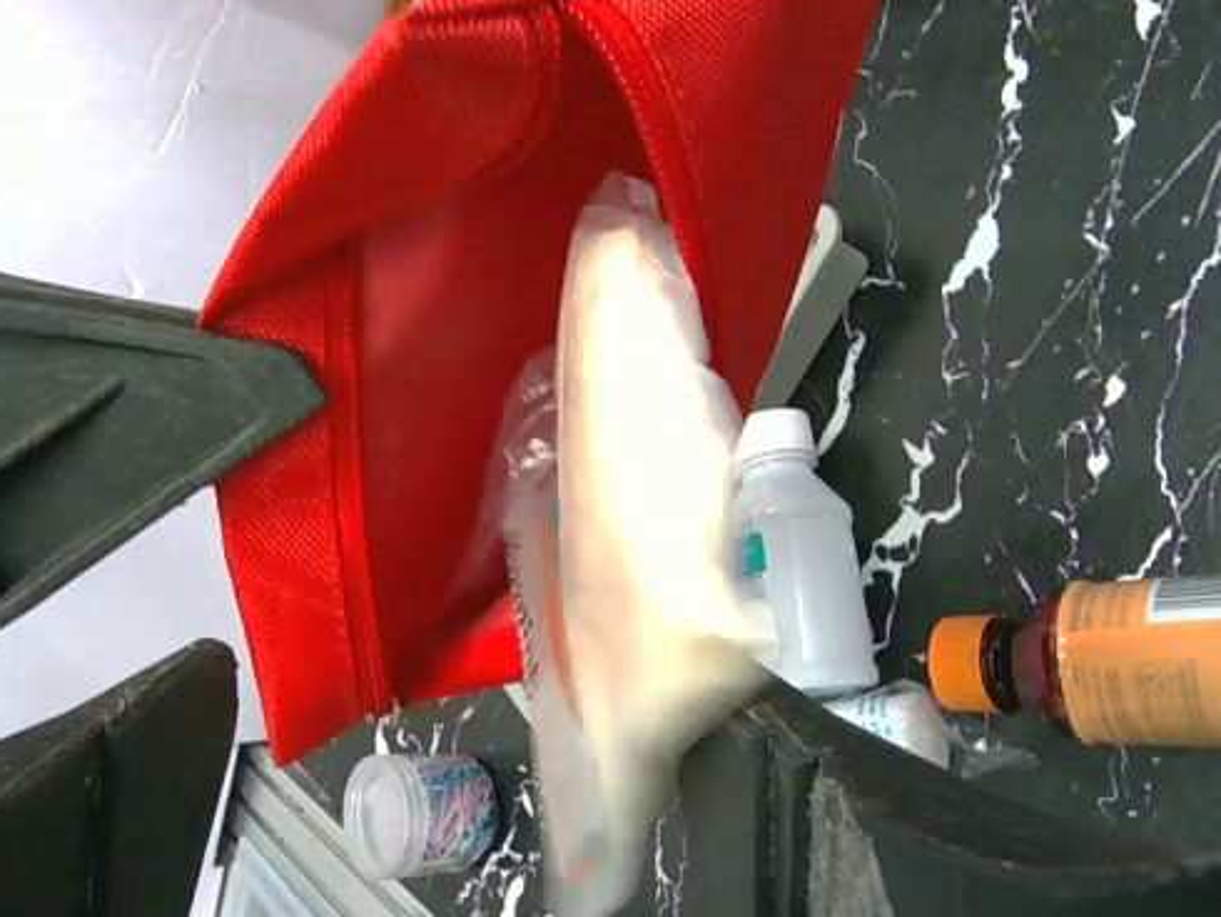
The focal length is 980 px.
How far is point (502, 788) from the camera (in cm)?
48.7
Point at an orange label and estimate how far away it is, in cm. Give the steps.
Location: (1164, 661)
Endpoints: (1171, 582), (1181, 744)
Span in pixels = √((1181 - 1171)² + (744 - 582)²) = 162 px
Physical span ≈ 4.0 cm
Distance from the camera = focal length · physical span / span in pixels = 980 · 4.0 / 162 = 24.2 cm
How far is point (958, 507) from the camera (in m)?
0.325
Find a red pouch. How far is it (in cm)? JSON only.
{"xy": [688, 66], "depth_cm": 12.8}
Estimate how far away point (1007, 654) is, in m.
0.277
